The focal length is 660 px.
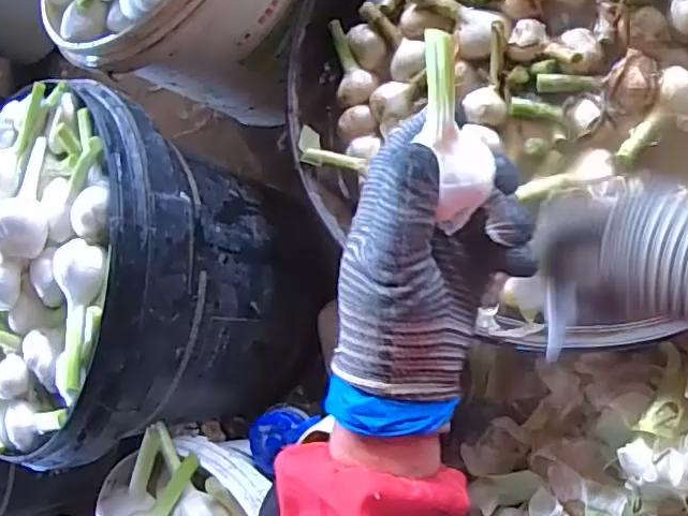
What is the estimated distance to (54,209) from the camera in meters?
0.571

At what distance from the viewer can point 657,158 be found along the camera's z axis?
591 mm

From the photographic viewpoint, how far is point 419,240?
28.5 cm

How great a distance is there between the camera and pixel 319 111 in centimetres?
74.3

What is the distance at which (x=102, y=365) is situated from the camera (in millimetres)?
527

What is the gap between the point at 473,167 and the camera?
293 millimetres

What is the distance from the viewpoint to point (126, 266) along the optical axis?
1.727ft

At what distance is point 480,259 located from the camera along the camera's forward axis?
336mm
